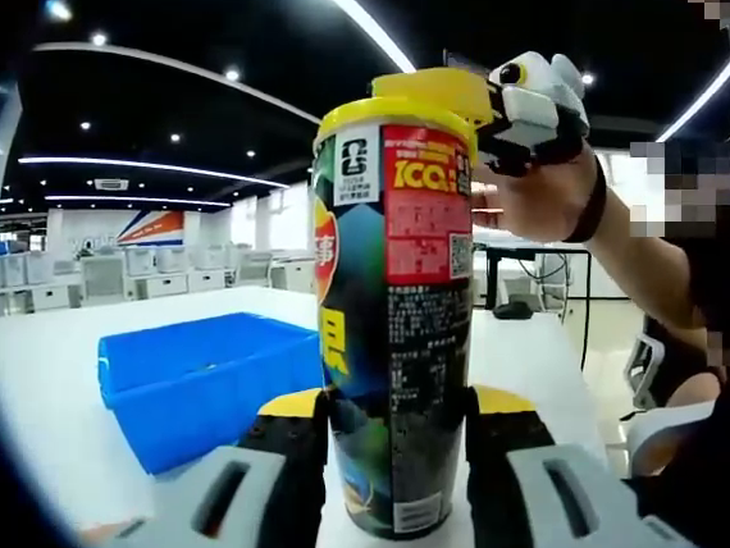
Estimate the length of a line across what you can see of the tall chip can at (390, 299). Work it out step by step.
Real size ~ 5.4 cm
Opposite edges: (316, 293), (472, 307)
Size in the image = sqrt((472 - 316)**2 + (307 - 293)**2) = 157 px
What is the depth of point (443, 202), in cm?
8.4
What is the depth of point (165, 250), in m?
1.65
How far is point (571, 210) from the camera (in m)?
0.19
